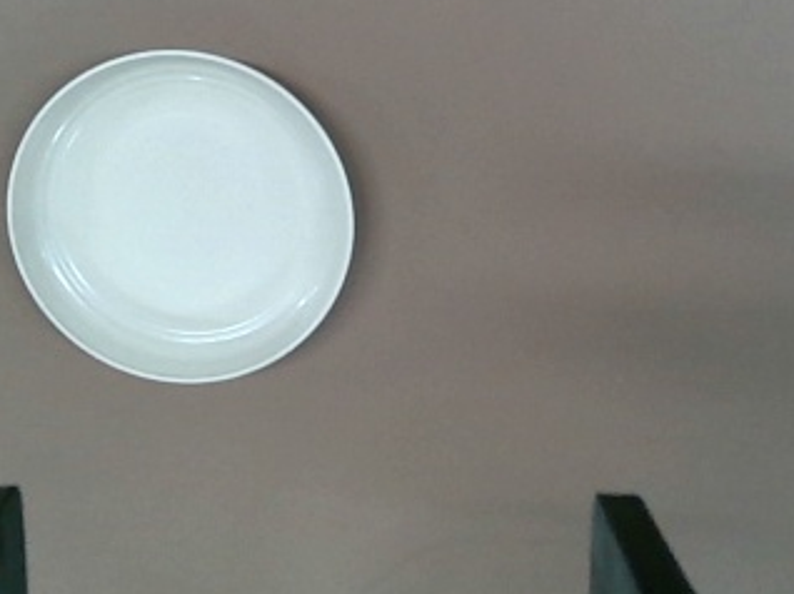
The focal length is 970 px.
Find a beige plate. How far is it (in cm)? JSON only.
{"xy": [181, 213], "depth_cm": 57.5}
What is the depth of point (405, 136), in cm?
56.4
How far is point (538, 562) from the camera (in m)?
0.631
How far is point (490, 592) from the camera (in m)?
0.636
